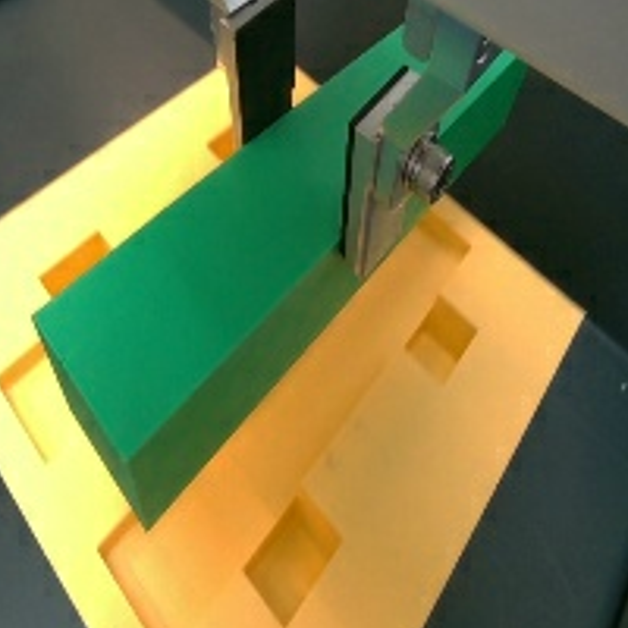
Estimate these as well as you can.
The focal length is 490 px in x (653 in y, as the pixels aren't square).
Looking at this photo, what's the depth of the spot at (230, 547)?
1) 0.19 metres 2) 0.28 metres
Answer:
1
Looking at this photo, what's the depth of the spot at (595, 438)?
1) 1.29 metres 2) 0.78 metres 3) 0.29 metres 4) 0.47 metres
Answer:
3
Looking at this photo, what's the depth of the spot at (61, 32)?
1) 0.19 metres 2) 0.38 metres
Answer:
2
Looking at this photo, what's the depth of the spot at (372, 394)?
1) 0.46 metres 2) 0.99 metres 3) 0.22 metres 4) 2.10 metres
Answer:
3
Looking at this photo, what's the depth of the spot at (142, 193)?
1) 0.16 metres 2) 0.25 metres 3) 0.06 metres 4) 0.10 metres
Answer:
2
